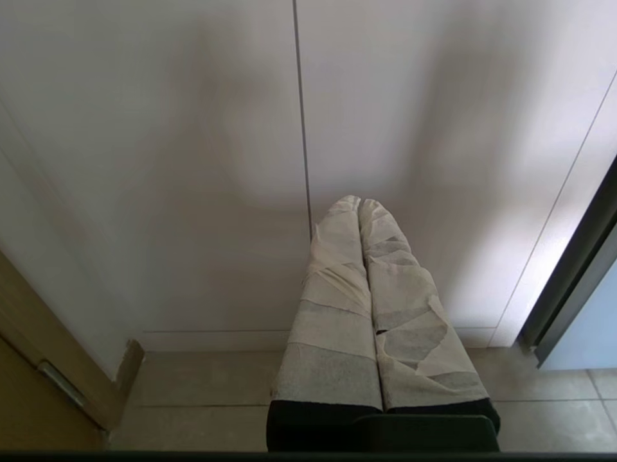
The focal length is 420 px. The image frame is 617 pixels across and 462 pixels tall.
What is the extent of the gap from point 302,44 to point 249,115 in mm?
133

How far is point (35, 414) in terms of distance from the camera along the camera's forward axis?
740mm

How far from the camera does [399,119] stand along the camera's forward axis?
647 mm

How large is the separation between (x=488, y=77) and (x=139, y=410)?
1.05m

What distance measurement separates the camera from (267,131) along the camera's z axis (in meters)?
0.66

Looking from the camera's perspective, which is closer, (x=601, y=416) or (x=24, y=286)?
(x=24, y=286)

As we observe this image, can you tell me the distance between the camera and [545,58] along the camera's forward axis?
578mm

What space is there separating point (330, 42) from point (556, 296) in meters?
0.77

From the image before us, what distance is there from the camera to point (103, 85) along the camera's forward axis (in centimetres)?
60.9

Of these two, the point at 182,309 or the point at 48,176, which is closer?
the point at 48,176

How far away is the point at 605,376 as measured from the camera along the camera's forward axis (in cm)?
103.9

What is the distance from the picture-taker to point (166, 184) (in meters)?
0.74

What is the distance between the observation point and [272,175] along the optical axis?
72.6 centimetres

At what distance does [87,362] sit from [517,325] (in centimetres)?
100.5

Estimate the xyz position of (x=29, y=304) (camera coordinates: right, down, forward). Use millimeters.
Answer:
(-468, 123, 714)

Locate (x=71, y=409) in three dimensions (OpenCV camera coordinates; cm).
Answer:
(-48.2, 36.4, 86.2)

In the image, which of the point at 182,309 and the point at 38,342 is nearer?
the point at 38,342

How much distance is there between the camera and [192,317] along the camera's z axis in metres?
1.04

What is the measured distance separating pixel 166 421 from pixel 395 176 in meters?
0.81

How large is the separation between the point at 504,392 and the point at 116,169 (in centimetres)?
100.9

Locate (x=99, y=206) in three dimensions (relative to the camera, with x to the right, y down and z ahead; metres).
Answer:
(-0.378, -0.044, 0.771)
